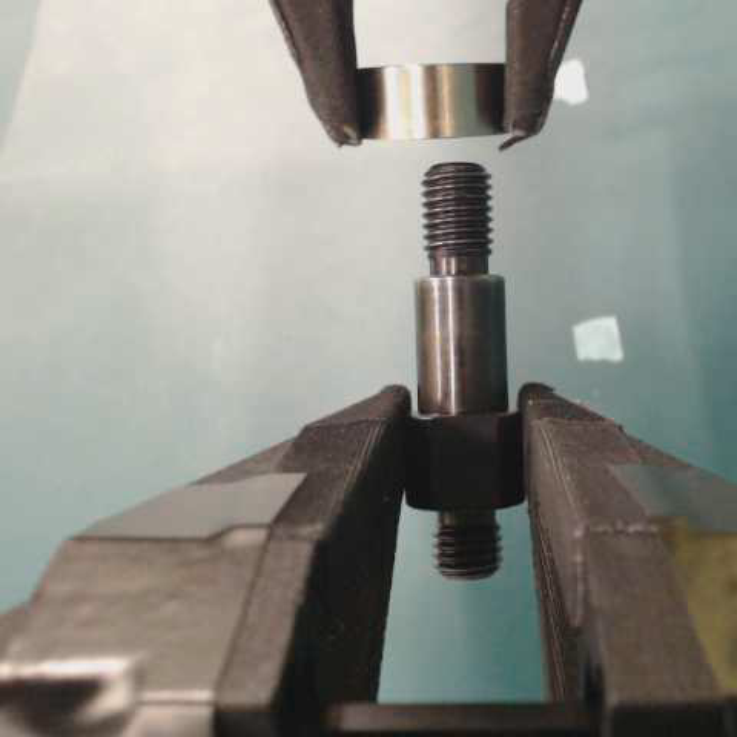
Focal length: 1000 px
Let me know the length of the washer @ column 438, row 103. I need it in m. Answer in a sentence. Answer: It comes to about 0.019 metres.
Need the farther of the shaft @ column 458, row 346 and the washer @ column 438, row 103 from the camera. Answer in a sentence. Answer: I think the shaft.
